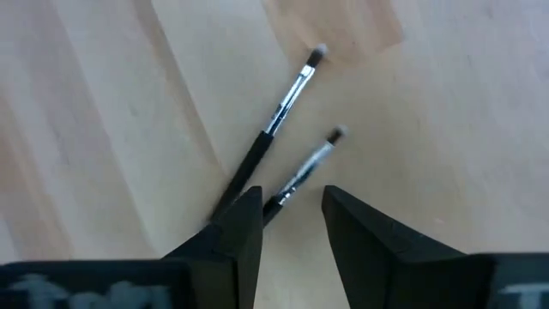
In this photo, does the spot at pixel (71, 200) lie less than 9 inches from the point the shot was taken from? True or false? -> True
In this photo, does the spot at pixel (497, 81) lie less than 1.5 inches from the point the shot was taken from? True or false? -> False
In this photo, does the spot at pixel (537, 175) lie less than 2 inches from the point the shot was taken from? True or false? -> False
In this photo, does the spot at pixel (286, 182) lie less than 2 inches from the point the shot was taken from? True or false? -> False
